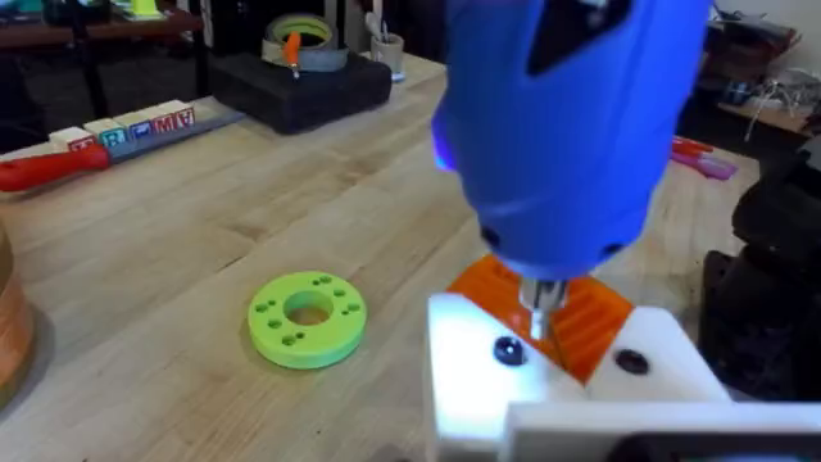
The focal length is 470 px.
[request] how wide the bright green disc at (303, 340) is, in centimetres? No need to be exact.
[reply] 9cm
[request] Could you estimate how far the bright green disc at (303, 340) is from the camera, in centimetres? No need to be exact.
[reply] 33cm
